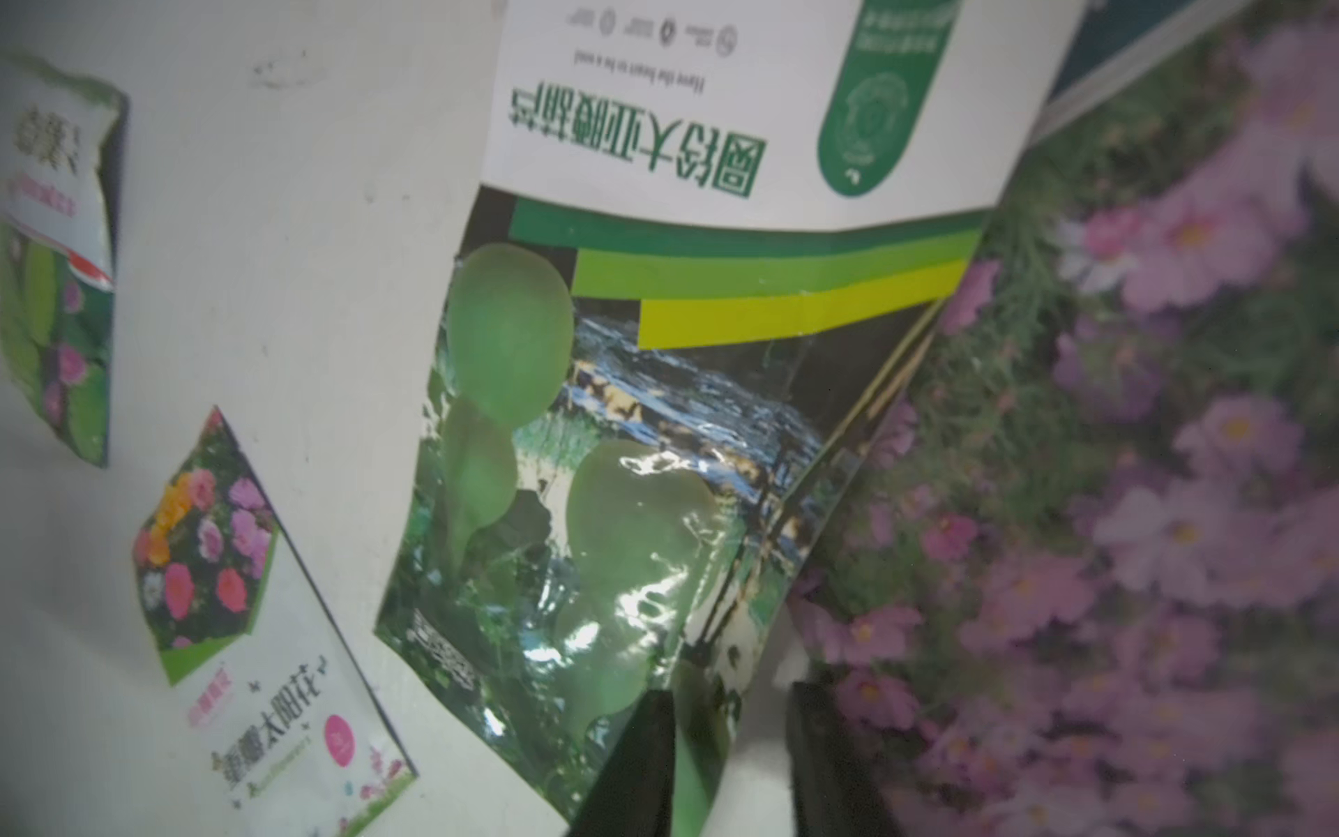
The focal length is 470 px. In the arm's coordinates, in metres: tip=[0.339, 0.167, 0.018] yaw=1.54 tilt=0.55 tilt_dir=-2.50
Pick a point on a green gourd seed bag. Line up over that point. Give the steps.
Green gourd seed bag: pixel (617, 434)
Going straight down, the gripper lands at: (717, 694)
Gap right in the image ≈ -0.023 m
Gap up in the image ≈ 0.049 m
Image right, in the arm's axes = (cos(yaw), sin(yaw)) = (cos(1.54), sin(1.54)) = (0.031, 1.000)
Image up, in the arm's axes = (-sin(yaw), cos(yaw)) = (-1.000, 0.031)
Move = gap right × image right + gap up × image up = -0.023 × (0.031, 1.000) + 0.049 × (-1.000, 0.031) = (-0.050, -0.021) m
New position = tip + move = (0.339, 0.167) + (-0.050, -0.021) = (0.289, 0.146) m
Length of the move = √((-0.050)² + (-0.021)²) = 0.054 m
Already lined up (within 0.02 m)? 0.054 ≥ 0.02, so no
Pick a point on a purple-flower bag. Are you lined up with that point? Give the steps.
Purple-flower bag: pixel (1122, 434)
Going straight down, the gripper lands at: (717, 694)
Gap right in the image ≈ 0.064 m
Gap up in the image ≈ 0.051 m
Image right, in the arm's axes = (cos(yaw), sin(yaw)) = (cos(1.54), sin(1.54)) = (0.031, 1.000)
Image up, in the arm's axes = (-sin(yaw), cos(yaw)) = (-1.000, 0.031)
Move = gap right × image right + gap up × image up = 0.064 × (0.031, 1.000) + 0.051 × (-1.000, 0.031) = (-0.049, 0.066) m
New position = tip + move = (0.339, 0.167) + (-0.049, 0.066) = (0.290, 0.233) m
Length of the move = √((-0.049)² + 0.066²) = 0.082 m
Lined up (within 0.02 m)? 0.082 ≥ 0.02, so no
